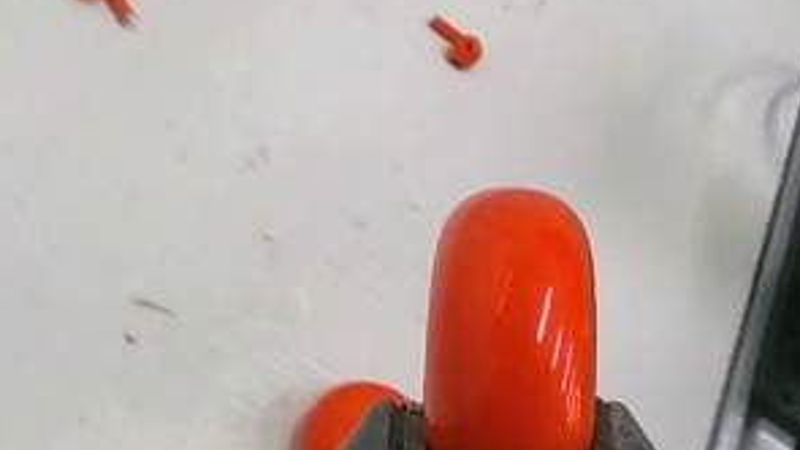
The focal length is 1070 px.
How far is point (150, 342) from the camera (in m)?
0.386
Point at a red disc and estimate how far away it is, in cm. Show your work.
Position in the image: (508, 397)
Opposite edges: (427, 378), (595, 378)
Size in the image = 595 - 427 = 168 px
True size ≈ 2.0 cm
Depth = focal length · true size / size in the image = 1070 · 2.0 / 168 = 12.7 cm
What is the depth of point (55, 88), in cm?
42.0
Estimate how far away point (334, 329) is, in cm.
42.4
